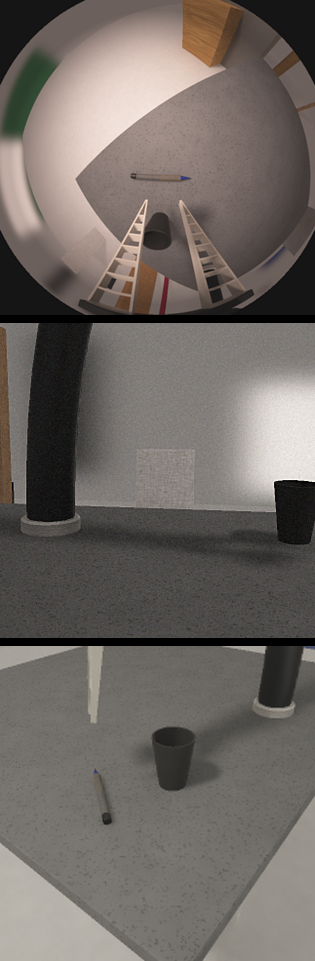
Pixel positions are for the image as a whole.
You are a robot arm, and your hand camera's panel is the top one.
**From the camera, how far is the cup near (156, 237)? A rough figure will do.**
208 millimeters

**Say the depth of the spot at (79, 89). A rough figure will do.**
1270 millimeters

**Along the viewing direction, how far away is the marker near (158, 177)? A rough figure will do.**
235 millimeters

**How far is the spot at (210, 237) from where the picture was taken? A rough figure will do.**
235 millimeters

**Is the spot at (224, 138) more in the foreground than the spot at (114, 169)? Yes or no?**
yes

